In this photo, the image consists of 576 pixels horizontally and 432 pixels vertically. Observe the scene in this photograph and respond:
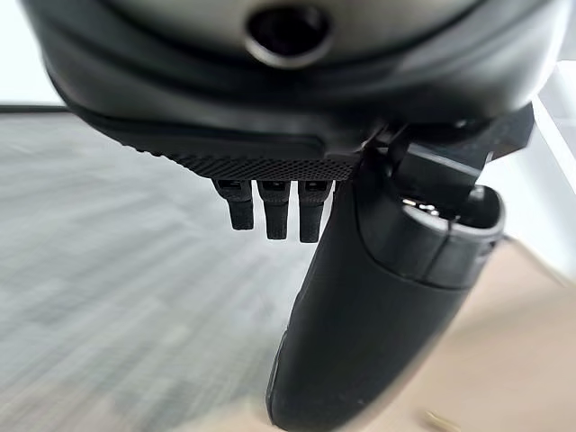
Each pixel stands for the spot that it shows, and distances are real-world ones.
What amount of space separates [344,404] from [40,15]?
0.379 ft

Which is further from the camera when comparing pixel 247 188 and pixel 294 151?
pixel 247 188

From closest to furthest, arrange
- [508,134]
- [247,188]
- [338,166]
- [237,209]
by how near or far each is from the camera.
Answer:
[508,134]
[338,166]
[247,188]
[237,209]

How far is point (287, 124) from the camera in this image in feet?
0.170

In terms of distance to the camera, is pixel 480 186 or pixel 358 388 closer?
pixel 480 186

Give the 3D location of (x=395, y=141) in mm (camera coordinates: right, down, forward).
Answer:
(20, -18, 57)

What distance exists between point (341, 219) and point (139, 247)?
0.949 m

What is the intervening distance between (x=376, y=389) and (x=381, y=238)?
0.052m

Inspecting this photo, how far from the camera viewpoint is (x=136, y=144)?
0.201 ft

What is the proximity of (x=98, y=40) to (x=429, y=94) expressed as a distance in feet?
0.176

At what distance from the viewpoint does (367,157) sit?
0.206 feet

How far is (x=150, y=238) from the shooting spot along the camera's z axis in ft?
2.975

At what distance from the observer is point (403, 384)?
0.276 ft

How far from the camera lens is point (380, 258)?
6.4 cm

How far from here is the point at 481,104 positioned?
49mm

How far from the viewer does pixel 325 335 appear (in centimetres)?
7.9

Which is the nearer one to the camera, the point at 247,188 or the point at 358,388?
the point at 358,388

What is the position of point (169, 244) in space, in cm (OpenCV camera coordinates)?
(-45.7, 6.2, 95.0)

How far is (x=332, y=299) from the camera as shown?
7.5 centimetres

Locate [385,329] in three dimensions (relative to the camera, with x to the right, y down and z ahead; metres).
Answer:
(0.022, 0.027, 0.072)

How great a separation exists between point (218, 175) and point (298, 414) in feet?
0.288

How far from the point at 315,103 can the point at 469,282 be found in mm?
52

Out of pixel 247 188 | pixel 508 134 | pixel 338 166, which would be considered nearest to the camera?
pixel 508 134
